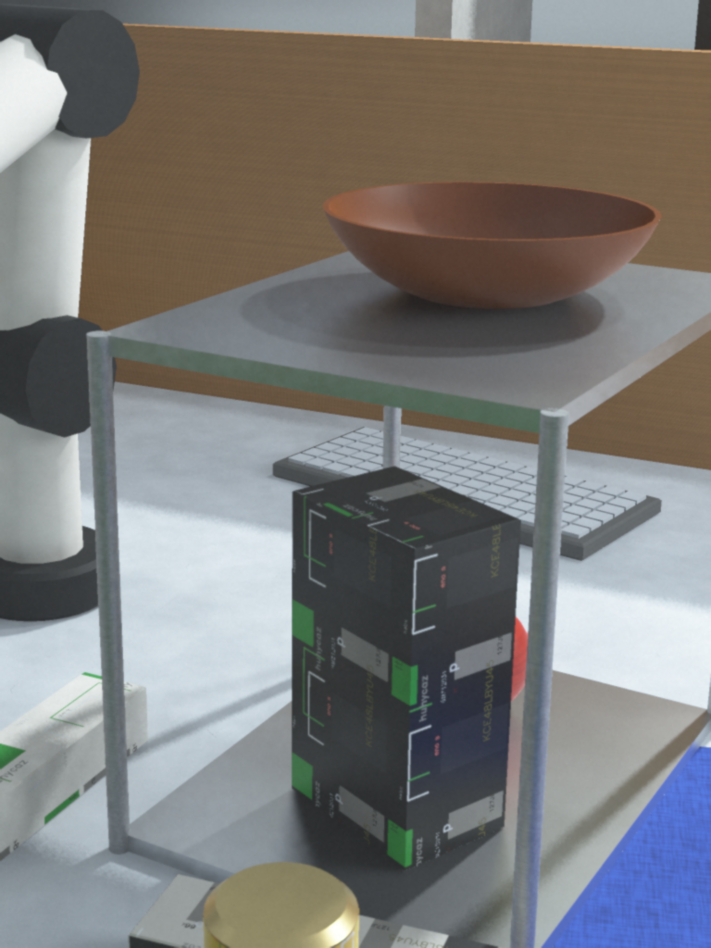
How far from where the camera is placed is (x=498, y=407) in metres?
0.61

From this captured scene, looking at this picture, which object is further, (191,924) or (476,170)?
(476,170)

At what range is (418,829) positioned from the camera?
2.495ft

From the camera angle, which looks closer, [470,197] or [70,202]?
[470,197]

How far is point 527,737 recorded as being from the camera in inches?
25.41

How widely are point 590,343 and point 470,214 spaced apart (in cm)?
18.2

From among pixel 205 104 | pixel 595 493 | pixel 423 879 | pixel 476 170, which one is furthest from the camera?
pixel 205 104

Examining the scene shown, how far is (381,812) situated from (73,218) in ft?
1.48

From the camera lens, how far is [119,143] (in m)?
1.51

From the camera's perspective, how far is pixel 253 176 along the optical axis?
1.46 m

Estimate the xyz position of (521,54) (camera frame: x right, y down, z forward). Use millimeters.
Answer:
(142, -358, 1325)

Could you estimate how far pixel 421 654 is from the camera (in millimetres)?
727

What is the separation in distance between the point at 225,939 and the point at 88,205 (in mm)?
1140

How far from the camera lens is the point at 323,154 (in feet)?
4.68

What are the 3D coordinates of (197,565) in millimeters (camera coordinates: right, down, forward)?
(-117, 67, 1148)

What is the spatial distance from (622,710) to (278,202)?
2.319ft

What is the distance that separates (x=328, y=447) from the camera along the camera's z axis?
135.6 centimetres
